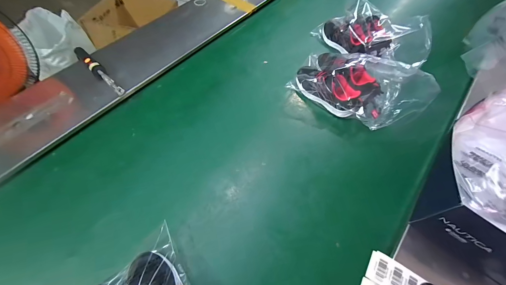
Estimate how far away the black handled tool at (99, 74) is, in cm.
66.3
